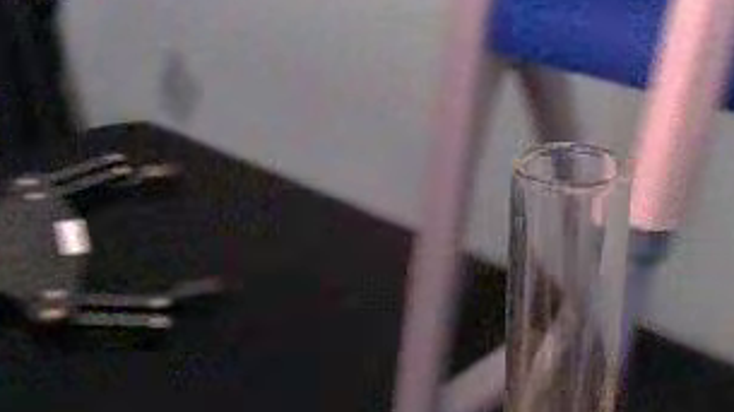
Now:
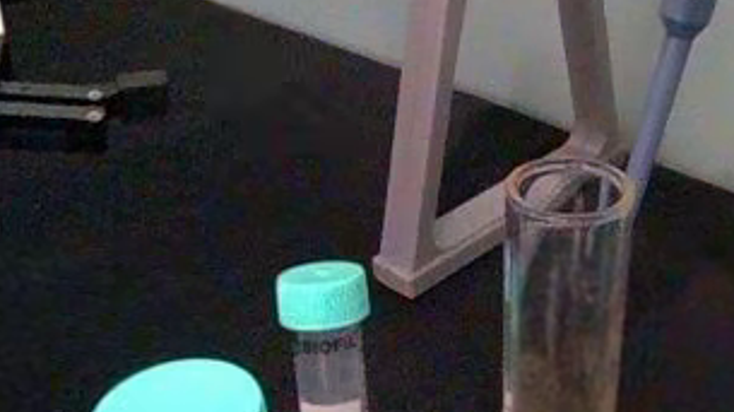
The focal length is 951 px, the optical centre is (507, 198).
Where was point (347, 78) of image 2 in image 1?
[365, 240]
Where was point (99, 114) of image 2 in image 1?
[162, 320]
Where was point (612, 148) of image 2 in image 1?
hidden
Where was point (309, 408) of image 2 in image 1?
out of view
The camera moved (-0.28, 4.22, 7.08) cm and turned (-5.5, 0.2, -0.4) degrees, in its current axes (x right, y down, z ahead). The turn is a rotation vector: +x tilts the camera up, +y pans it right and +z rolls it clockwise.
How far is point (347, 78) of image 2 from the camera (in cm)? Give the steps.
In image 1: (365, 240)
Lens distortion: small
Without the rotation = (365, 240) rotated by (5.5, -0.2, 0.4) degrees = (362, 148)
Shift in y = 148 − 78 = 70 px
Pixels from centre = 148 − 198 = -50 px
Depth = (focal length × move down − pixels from centre × move ahead) / shift = (951 × 4.22 − (-50) × 7.08) / 70 = (4013.22 − (-354)) / 70 = 4367.22 / 70 = 62.4 cm
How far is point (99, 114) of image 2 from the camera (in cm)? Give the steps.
In image 1: (162, 320)
Lens distortion: small
Without the rotation = (162, 320) rotated by (5.5, -0.2, 0.4) degrees = (160, 226)
Shift in y = 226 − 114 = 112 px
Pixels from centre = 226 − 198 = 28 px
Depth = (focal length × move down − pixels from centre × move ahead) / shift = (951 × 4.22 − 28 × 7.08) / 112 = (4013.22 − 198.24) / 112 = 3814.98 / 112 = 34.1 cm
